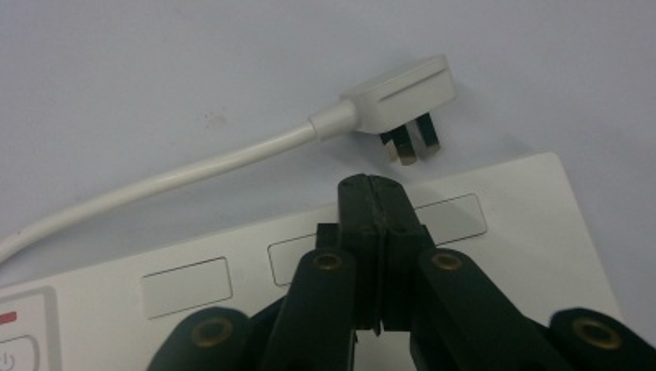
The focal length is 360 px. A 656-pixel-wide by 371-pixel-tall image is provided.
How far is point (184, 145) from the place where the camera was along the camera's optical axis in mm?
158

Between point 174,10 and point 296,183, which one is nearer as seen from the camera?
point 296,183

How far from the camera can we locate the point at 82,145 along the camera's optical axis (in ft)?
0.53

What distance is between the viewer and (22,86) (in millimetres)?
167

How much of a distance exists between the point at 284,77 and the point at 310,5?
39 millimetres

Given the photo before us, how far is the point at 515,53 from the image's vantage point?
0.522 ft

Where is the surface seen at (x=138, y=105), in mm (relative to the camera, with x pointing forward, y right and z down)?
(163, -86, -36)

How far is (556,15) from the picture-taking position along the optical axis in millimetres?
162

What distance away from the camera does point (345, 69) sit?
162 millimetres

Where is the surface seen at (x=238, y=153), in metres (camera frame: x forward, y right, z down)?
(0.127, -0.032, -0.011)

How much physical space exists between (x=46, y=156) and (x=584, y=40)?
0.25 metres

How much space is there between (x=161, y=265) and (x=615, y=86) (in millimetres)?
199

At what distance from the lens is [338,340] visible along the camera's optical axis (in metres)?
0.05

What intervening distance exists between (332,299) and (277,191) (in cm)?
9.4

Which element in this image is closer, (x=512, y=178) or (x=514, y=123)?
(x=512, y=178)

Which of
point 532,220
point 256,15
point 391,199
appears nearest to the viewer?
point 391,199

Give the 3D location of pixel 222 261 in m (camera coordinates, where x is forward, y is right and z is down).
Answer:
(0.120, -0.035, 0.026)

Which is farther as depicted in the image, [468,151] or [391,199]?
[468,151]

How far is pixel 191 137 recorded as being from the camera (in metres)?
0.16

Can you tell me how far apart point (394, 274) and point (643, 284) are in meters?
0.13

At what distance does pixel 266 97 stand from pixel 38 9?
0.12 m

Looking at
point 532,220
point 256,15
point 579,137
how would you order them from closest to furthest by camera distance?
point 532,220
point 579,137
point 256,15

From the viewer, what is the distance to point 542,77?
156 millimetres
